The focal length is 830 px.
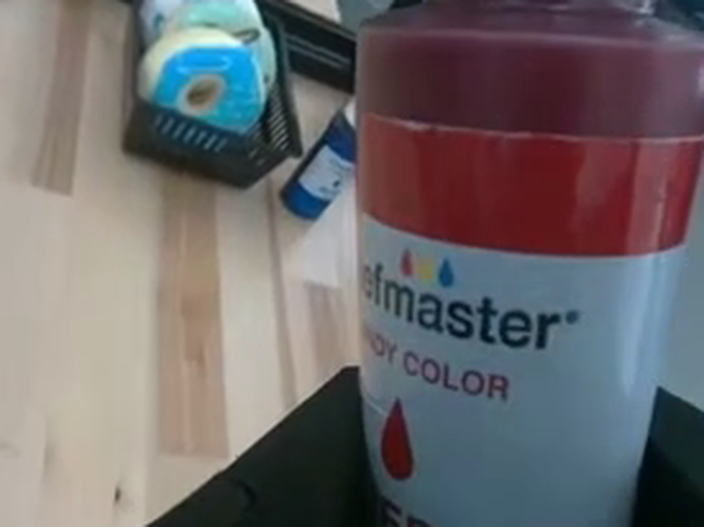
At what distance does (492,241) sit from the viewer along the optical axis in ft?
0.230

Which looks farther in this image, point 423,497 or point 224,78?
point 224,78

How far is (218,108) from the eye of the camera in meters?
0.530

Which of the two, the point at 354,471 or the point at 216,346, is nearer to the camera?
the point at 354,471

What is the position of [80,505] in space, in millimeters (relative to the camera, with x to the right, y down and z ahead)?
(-119, 107, 375)

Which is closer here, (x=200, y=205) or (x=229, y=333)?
(x=229, y=333)

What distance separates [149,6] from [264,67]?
0.084 metres

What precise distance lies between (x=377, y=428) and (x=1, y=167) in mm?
442

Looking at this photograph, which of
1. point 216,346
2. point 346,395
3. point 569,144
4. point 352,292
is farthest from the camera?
point 352,292

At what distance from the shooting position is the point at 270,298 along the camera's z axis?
1.714 feet

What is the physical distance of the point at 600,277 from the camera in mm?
71

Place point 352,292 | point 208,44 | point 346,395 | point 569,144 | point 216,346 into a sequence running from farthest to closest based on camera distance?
point 352,292 → point 208,44 → point 216,346 → point 346,395 → point 569,144

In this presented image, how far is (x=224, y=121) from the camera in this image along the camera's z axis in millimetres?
539

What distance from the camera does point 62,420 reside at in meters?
0.396

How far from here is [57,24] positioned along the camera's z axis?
0.577 metres

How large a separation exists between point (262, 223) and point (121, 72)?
14.6 cm

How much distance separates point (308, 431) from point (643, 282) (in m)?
0.035

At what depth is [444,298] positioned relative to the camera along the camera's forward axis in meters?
0.073

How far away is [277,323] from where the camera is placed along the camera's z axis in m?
0.510

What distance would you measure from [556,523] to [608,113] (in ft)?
0.125

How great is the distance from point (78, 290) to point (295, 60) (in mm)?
330

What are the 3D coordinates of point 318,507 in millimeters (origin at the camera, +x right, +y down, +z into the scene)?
(-3, 20, 68)

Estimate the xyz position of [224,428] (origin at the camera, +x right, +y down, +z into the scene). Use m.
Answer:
(-0.066, 0.086, 0.441)
